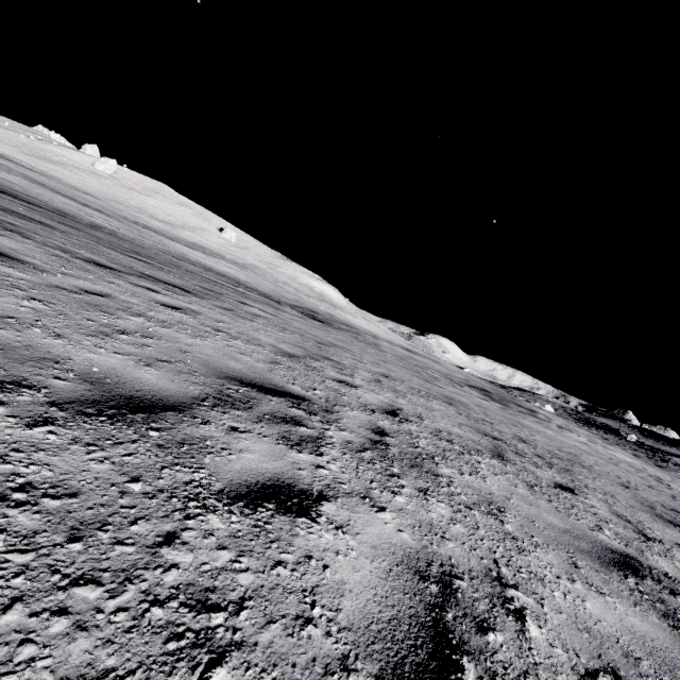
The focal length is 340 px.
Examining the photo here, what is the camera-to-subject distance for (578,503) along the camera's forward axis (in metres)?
5.18

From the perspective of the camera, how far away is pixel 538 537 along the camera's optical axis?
10.4 feet

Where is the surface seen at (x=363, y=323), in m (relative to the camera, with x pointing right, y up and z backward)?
(4.67, 3.22, -66.38)

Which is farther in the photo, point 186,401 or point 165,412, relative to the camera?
point 186,401

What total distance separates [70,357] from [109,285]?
3396 mm

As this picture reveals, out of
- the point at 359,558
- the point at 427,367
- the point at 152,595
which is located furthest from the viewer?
the point at 427,367

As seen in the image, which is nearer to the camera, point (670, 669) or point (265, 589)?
point (265, 589)

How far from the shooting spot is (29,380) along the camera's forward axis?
6.62 ft

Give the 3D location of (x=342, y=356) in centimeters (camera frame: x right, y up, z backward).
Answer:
(7, -46, -959)

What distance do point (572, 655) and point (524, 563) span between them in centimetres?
76

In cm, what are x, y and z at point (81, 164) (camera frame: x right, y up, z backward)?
(-4580, 3113, -6019)

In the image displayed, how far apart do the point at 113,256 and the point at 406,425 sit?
8.23 m

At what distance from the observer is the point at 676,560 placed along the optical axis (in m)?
4.51

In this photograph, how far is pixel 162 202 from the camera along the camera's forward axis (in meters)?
65.7

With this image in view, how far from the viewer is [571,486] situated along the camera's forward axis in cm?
620

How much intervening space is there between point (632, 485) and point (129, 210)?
59.4 m

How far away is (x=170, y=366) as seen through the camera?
322cm

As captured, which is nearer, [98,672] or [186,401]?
[98,672]

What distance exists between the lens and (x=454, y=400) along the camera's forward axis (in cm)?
1159

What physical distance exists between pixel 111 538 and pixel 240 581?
52 centimetres

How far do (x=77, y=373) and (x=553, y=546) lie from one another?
13.7 ft

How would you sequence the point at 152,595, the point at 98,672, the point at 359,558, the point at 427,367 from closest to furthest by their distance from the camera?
the point at 98,672 < the point at 152,595 < the point at 359,558 < the point at 427,367

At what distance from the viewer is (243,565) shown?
144 cm
